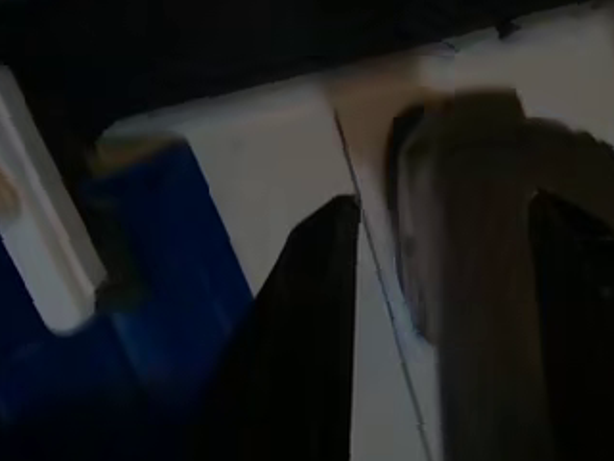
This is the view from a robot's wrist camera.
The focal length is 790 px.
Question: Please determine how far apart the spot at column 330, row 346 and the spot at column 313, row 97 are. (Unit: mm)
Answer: about 529mm

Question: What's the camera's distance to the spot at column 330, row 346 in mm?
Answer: about 91mm

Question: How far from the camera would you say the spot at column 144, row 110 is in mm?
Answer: about 601mm

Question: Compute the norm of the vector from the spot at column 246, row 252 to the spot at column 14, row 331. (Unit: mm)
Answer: about 200mm

